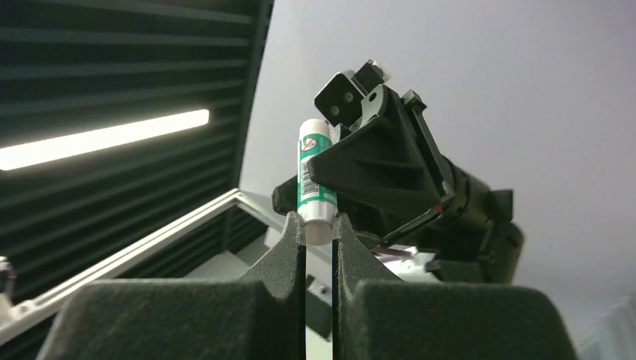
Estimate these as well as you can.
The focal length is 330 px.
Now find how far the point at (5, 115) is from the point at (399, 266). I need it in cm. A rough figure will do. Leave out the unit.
216

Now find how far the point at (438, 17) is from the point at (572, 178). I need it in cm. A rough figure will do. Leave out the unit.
38

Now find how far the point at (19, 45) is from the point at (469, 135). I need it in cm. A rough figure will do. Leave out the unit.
206

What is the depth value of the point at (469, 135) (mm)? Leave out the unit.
636

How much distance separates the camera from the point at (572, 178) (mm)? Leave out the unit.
578

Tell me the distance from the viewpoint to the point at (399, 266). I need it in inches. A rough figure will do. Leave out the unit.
14

